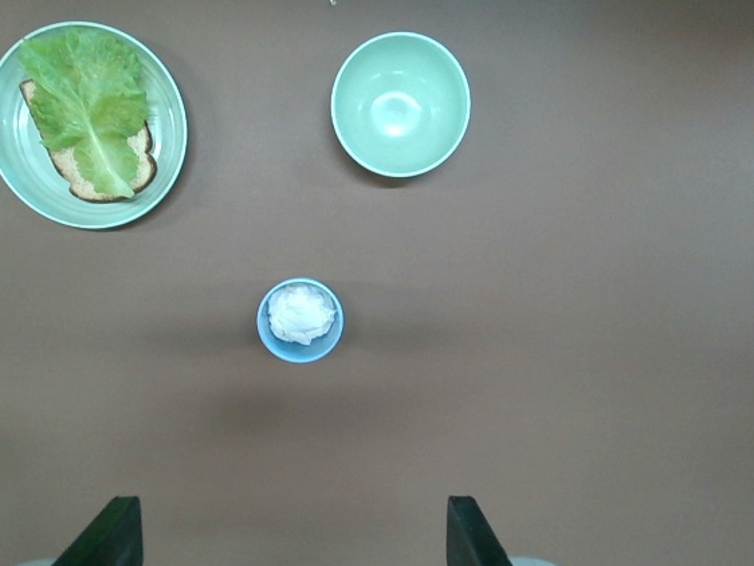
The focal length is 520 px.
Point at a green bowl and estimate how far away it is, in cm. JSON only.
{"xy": [400, 97], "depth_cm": 53.7}
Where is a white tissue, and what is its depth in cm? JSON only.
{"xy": [302, 311], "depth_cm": 51.2}
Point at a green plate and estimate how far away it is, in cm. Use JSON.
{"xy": [22, 161], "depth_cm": 53.0}
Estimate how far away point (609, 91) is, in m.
0.56
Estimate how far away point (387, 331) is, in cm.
58.9
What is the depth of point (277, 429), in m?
0.60
